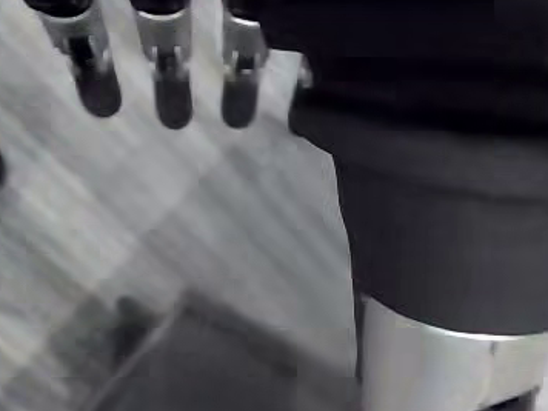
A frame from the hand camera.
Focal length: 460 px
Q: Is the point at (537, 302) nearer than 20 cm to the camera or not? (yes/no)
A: yes
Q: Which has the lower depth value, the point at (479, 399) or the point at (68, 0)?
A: point at (479, 399)
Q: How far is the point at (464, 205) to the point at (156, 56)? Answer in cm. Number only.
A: 12.5
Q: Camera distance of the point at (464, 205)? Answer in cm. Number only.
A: 6.4
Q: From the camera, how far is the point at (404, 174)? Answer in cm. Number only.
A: 6.5
